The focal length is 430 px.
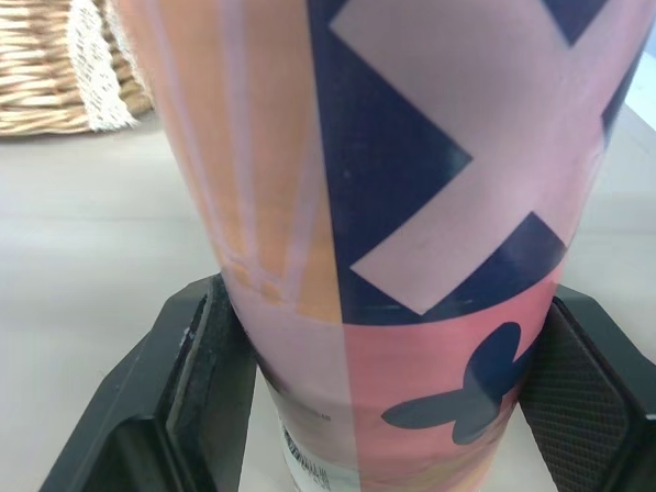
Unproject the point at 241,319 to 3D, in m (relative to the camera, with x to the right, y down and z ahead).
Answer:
(-0.014, 0.012, 0.069)

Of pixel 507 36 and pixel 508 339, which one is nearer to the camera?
pixel 507 36

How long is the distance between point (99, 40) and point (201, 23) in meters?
0.283

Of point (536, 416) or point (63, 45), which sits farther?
point (63, 45)

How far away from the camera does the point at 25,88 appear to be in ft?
0.899

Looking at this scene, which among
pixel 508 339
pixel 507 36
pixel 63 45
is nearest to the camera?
pixel 507 36

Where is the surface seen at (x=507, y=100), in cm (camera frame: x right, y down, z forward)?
(1.8, -1.5, 4.3)

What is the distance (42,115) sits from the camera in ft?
0.931

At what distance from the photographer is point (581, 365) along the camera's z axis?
6.3cm

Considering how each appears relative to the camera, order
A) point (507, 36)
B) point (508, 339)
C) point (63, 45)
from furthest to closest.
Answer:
point (63, 45) > point (508, 339) > point (507, 36)

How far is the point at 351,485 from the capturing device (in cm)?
7.6

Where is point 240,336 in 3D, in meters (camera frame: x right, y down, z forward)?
(-0.015, 0.015, 0.074)

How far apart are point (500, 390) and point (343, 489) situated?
0.112 feet

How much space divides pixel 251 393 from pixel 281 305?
0.100 ft

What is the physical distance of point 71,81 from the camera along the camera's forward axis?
0.277 metres

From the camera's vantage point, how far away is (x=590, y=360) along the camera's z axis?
0.061m

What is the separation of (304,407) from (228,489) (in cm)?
1.7

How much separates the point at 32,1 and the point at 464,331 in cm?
31.2

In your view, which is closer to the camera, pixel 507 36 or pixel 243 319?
pixel 507 36

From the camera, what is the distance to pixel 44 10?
253 mm

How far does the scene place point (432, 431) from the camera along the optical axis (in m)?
0.065

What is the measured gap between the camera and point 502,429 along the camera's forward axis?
79mm

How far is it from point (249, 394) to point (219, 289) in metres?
0.020
